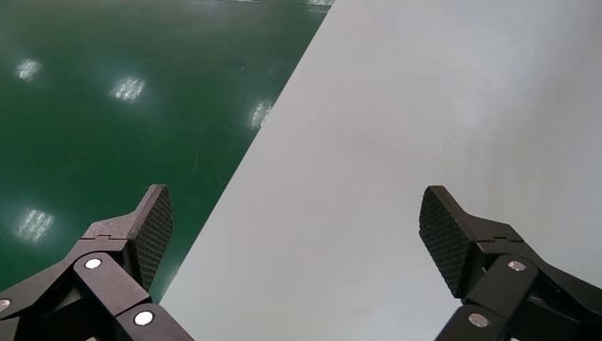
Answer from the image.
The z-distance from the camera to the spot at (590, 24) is 61.2 centimeters.
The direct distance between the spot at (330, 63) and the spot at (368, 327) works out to 38.1 centimeters.
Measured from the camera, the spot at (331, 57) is 61.8 centimeters away.
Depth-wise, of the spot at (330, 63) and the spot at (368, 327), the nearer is the spot at (368, 327).
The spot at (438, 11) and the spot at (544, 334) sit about 63.6 centimeters from each other.
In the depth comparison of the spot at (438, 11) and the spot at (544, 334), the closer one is the spot at (544, 334).
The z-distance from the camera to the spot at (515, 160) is 51.4 centimeters.
